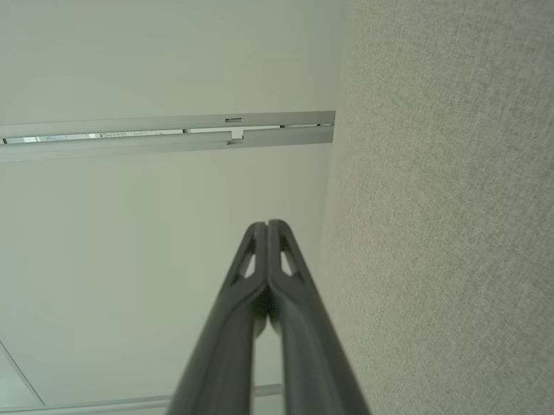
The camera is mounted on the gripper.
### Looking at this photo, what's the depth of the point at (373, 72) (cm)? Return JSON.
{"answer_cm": 30.6}

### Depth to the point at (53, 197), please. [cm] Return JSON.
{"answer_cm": 76.6}

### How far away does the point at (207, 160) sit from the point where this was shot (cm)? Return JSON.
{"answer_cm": 78.1}

